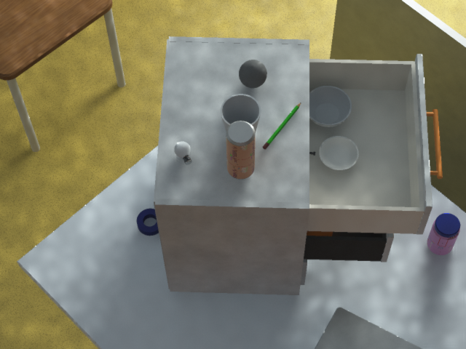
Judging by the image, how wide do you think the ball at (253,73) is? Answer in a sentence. The physical width of the ball at (253,73) comes out to 0.05 m.
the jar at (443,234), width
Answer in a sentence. The real width of the jar at (443,234) is roughly 0.06 m.
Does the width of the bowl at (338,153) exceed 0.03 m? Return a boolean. true
